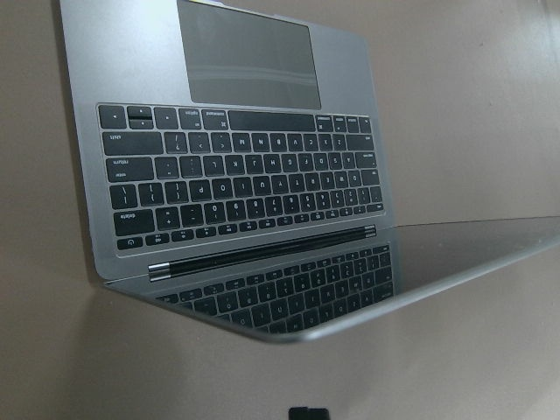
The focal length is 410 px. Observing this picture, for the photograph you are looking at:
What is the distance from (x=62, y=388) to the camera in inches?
10.05

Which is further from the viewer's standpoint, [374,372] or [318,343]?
[374,372]

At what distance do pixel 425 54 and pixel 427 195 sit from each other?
189 mm

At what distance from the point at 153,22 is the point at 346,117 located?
0.204 meters

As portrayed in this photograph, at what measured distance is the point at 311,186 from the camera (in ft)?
1.246

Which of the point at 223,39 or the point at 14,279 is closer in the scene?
the point at 14,279

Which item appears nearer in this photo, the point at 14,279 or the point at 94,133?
the point at 14,279

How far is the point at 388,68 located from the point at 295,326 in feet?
1.458

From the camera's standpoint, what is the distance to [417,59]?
20.50 inches

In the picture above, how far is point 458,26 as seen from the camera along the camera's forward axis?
23.31 inches

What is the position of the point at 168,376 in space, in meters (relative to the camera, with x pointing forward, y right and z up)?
(0.294, -0.081, -0.119)

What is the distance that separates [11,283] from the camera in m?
0.246

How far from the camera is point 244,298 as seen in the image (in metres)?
0.157

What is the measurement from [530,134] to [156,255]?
669 millimetres

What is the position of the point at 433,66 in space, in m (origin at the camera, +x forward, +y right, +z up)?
(0.540, 0.203, 0.194)

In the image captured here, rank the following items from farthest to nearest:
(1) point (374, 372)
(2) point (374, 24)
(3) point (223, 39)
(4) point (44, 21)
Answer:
(2) point (374, 24), (1) point (374, 372), (3) point (223, 39), (4) point (44, 21)

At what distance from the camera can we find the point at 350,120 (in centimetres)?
42.1

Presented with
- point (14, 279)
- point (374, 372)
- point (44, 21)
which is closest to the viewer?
point (14, 279)

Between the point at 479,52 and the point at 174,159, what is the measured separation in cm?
53.6

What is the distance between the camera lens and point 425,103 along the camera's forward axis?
51.9 centimetres

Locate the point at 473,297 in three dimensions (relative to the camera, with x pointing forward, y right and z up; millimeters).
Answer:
(532, 253, -111)

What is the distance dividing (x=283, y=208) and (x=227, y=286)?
167mm

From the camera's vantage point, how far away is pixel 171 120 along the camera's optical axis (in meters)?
0.308
